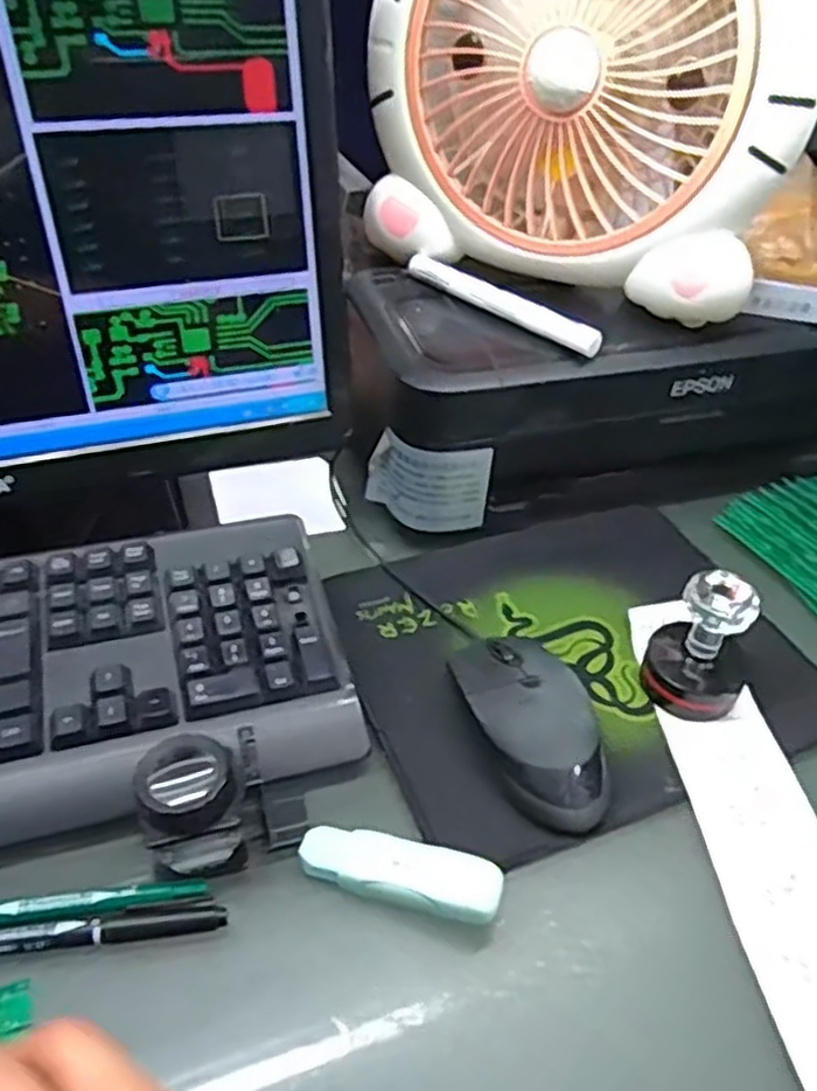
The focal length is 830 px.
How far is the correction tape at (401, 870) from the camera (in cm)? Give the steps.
Edges: (298, 846), (502, 897)
Physical size ≈ 9.1 cm
Size in the image = √((502 - 298)² + (897 - 846)²) = 210 px
Depth = focal length · physical size / size in the image = 830 · 9.1 / 210 = 36.0 cm
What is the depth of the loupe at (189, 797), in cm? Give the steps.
Edges: (189, 733), (189, 878)
Physical size ≈ 6.2 cm
Size in the image = 878 - 733 = 145 px
Depth = focal length · physical size / size in the image = 830 · 6.2 / 145 = 35.5 cm
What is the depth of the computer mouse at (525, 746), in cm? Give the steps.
Edges: (493, 638), (586, 834)
Physical size ≈ 10.8 cm
Size in the image = √((586 - 493)² + (834 - 638)²) = 217 px
Depth = focal length · physical size / size in the image = 830 · 10.8 / 217 = 41.3 cm
